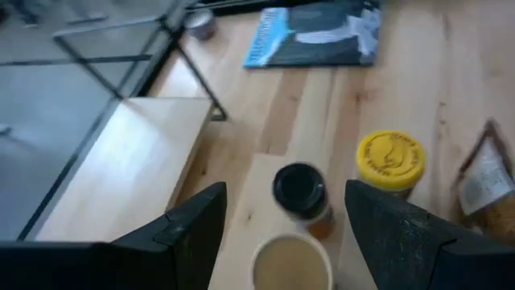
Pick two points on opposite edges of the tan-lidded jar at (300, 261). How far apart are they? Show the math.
Actual span: about 5.5 cm
Edges: (253, 261), (330, 261)
Span in the image = 330 - 253 = 77 px
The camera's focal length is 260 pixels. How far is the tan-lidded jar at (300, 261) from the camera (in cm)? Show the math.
Distance = focal length * actual span / span in the image = 260 * 5.5 / 77 = 18.6 cm
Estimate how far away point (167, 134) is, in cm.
38.3
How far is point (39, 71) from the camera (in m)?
3.02
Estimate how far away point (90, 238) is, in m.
0.33
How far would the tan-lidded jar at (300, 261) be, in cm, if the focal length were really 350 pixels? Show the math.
Distance = focal length * actual span / span in the image = 350 * 5.5 / 77 = 25.0 cm
